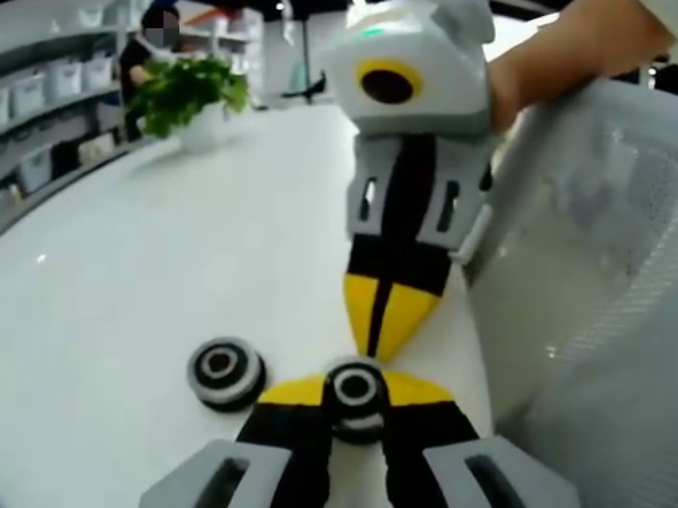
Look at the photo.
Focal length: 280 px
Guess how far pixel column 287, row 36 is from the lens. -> Pixel column 287, row 36 sits 1.526 m from the camera.
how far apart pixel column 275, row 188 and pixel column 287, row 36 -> The vector from pixel column 275, row 188 to pixel column 287, row 36 has a length of 1.823 m.
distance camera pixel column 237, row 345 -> In this image, the depth of pixel column 237, row 345 is roughly 0.144 m.
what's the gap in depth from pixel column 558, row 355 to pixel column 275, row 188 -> Compared with pixel column 558, row 355, pixel column 275, row 188 is farther from the lens by 0.270 m.
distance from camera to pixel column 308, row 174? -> Pixel column 308, row 174 has a depth from the camera of 0.430 m.
